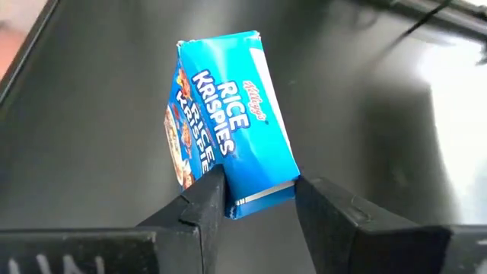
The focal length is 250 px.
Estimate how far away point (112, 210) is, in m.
0.23
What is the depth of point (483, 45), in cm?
46.6
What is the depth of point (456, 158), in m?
0.36
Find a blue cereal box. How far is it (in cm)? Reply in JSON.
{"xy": [225, 130], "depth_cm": 9.3}
